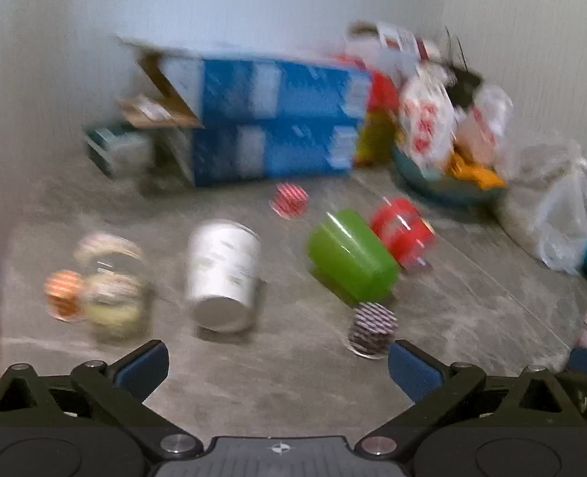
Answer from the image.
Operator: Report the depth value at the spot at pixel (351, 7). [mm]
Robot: 715
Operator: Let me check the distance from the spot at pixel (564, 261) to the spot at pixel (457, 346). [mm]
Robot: 346
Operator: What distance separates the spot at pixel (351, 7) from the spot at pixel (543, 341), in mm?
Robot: 830
